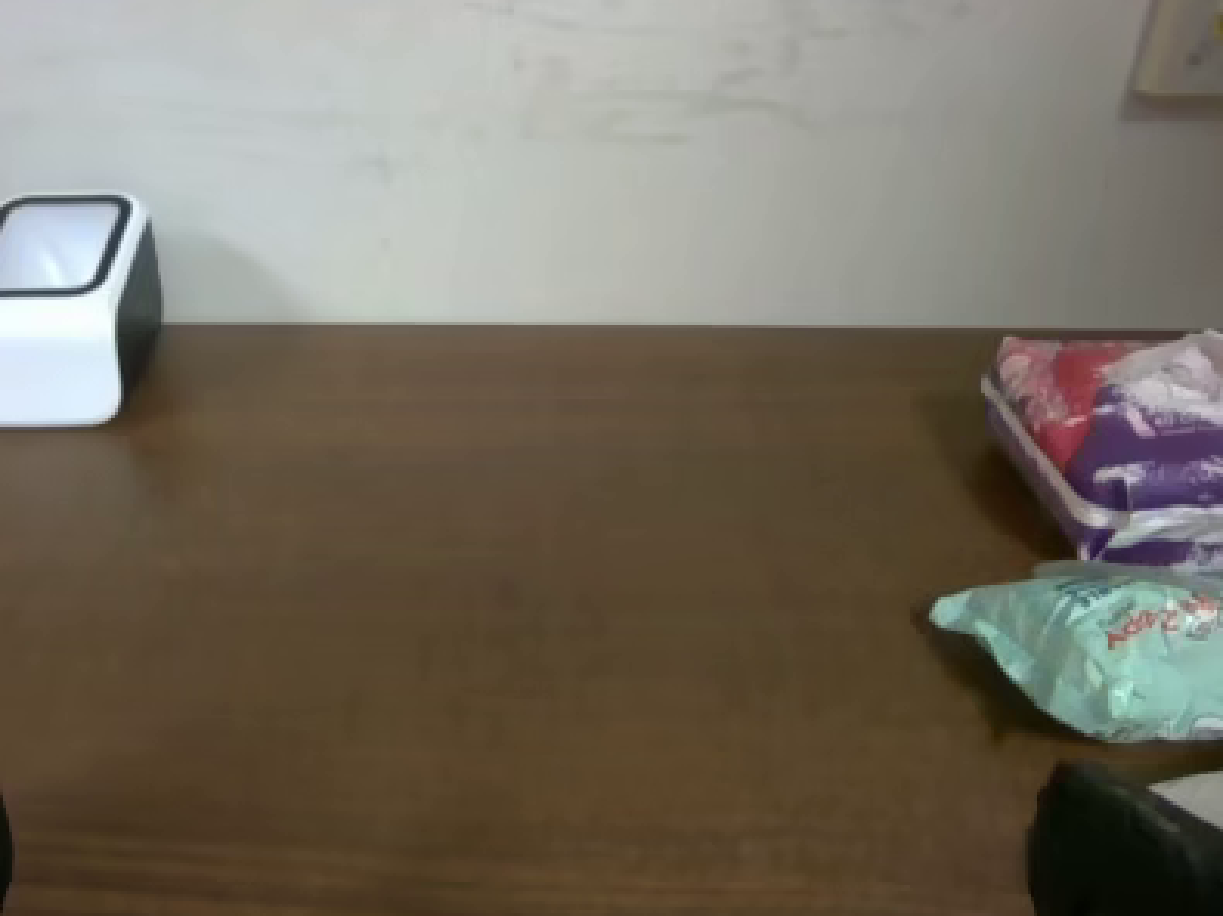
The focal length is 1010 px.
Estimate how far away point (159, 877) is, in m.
0.287
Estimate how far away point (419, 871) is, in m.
0.289
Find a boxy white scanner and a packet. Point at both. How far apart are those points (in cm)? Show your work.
Boxy white scanner: at (51, 320), depth ~ 49.7 cm
Packet: at (1156, 654), depth ~ 31.1 cm
Difference in the image plane ~ 44.7 cm
Depth difference = 49.7 - 31.1 = 18.6 cm
Straight-line distance = sqrt(difference in the image plane**2 + depth difference**2) = sqrt(44.7**2 + 18.6**2) = 48.4 cm
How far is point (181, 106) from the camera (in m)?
0.576
